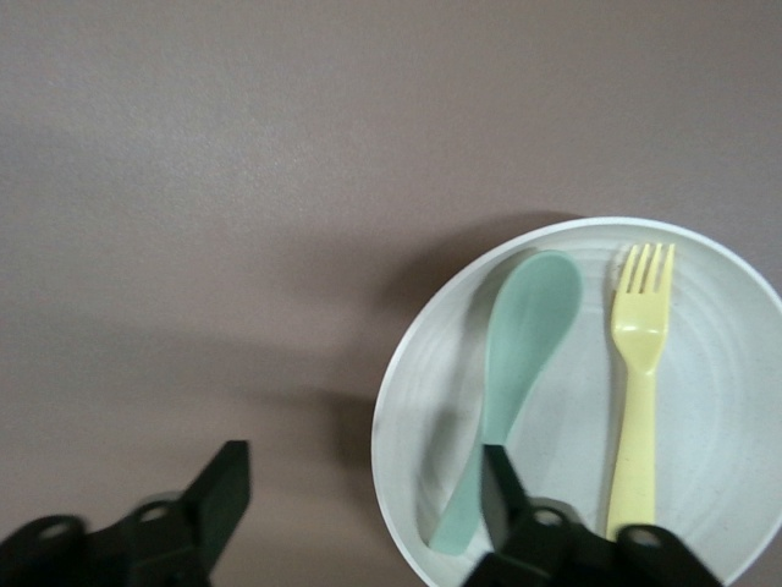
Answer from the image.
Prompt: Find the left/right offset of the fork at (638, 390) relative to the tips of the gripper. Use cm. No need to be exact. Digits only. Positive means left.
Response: -13

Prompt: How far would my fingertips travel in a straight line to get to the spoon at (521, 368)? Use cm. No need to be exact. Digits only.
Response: 9

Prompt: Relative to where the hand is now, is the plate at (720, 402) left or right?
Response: right

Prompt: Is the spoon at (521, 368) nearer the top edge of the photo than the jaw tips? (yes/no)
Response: yes

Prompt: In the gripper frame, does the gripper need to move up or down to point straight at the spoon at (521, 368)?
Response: up

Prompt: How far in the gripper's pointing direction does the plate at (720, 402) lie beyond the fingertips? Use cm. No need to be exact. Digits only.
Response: 7

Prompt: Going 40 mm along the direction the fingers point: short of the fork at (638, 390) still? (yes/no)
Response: yes

